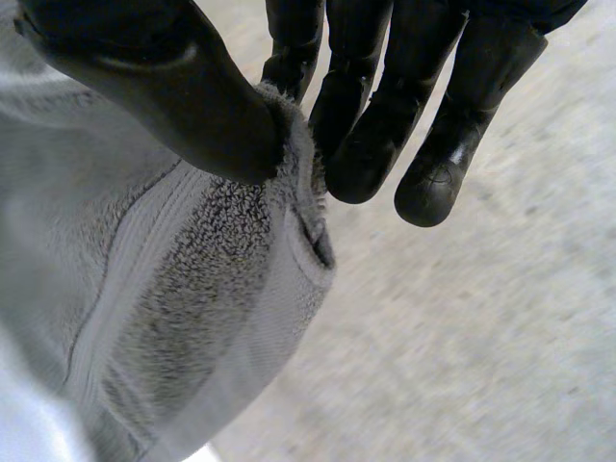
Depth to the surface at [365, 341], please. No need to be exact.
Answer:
56 cm
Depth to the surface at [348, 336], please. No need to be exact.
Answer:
56 cm
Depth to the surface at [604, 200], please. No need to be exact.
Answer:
52 cm
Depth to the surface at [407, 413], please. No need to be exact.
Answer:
53 cm
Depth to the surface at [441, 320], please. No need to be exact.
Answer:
54 cm
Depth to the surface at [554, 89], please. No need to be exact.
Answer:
55 cm
